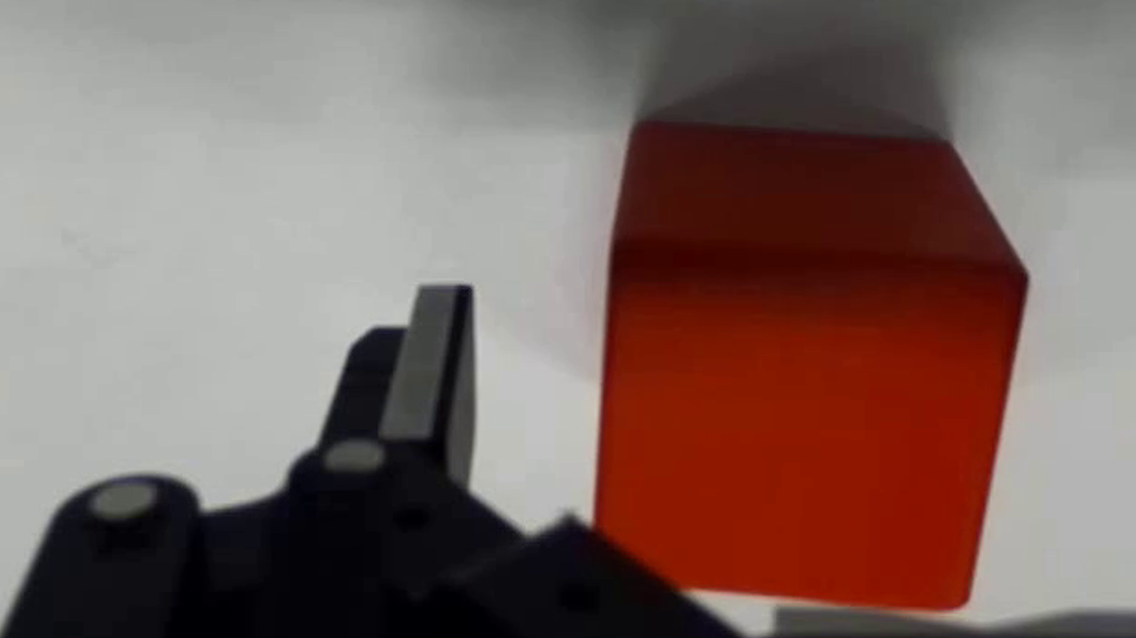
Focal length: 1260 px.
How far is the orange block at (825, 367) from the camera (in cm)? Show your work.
Physical span ≈ 4.8 cm
Endpoints: (606, 351), (1007, 381)
Apparent span = sqrt((1007 - 606)^2 + (381 - 351)^2) = 402 px
Distance from the camera = focal length * physical span / apparent span = 1260 * 4.8 / 402 = 15.0 cm
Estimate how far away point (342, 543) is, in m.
0.103
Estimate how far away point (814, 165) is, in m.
0.181
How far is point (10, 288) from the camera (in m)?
0.219
